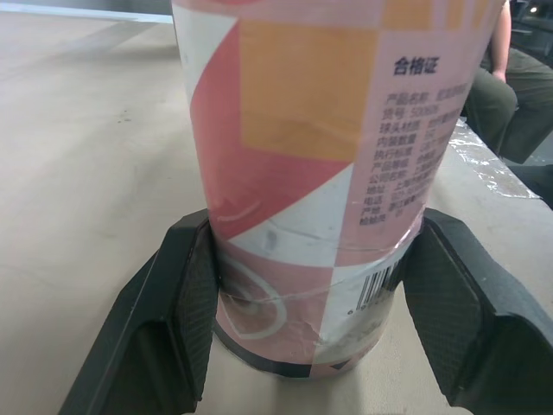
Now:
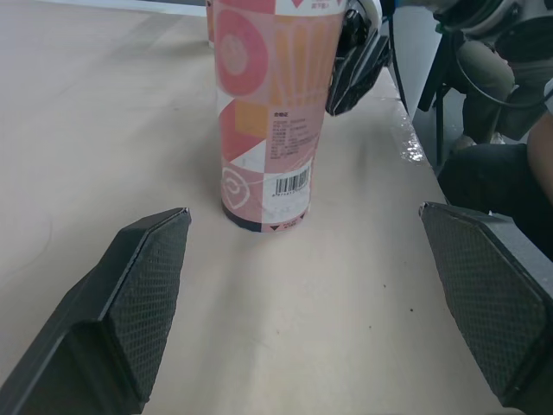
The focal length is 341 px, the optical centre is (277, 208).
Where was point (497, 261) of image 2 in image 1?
on the gripper
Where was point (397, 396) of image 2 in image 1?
out of view
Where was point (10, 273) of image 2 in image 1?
out of view
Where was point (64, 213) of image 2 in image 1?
out of view
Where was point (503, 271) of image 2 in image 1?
on the gripper
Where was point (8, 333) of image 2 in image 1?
out of view
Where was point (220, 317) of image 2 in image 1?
out of view
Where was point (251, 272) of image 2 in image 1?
out of view
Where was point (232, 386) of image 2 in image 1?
out of view
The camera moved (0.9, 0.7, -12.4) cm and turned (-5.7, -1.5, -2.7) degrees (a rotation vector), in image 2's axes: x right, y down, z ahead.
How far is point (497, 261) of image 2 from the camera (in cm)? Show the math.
Same point in image 1: it moves with the camera, so can't triangulate
Estimated depth ≈ 6.8 cm
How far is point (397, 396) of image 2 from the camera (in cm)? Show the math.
Same point in image 1: out of view, so can't triangulate
Estimated depth ≈ 14.8 cm
